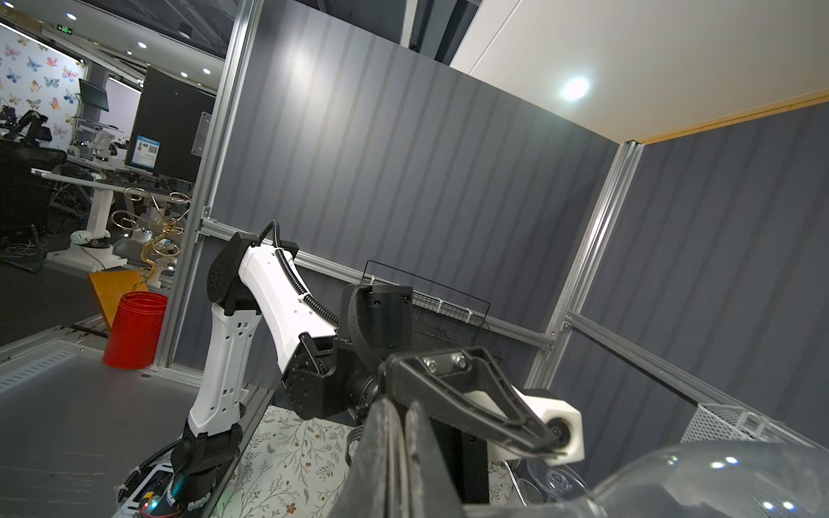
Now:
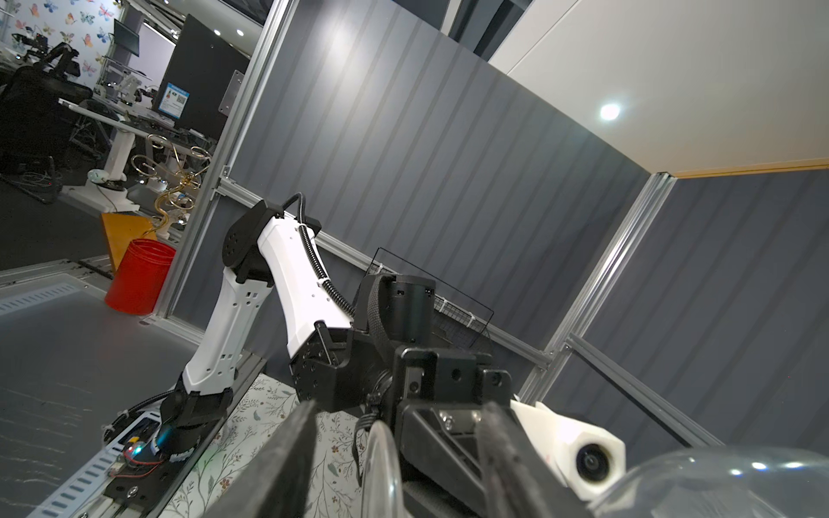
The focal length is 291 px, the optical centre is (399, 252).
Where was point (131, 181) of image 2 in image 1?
[115, 236]
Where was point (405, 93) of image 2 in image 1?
[371, 107]
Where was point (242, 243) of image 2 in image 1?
[224, 277]
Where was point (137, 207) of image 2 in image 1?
[125, 261]
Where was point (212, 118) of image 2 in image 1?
[187, 161]
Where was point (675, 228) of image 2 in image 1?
[650, 192]
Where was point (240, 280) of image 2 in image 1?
[228, 312]
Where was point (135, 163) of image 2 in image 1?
[115, 219]
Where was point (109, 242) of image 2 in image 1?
[101, 301]
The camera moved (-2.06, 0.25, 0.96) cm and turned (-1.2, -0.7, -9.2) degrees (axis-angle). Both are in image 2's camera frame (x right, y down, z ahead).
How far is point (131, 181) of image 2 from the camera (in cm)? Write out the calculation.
Match in image 1: (115, 236)
Lens distortion: small
Corrected for the turn = (115, 236) rotated by (1.2, 0.7, 9.2) degrees = (128, 186)
Parallax in y = 186 - 181 = 5 px, too small to triangulate
Depth: about 111.9 cm
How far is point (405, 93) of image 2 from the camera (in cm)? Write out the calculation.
Match in image 1: (371, 107)
Lens distortion: small, but non-square pixels can throw off triangulation
Depth: about 72.3 cm
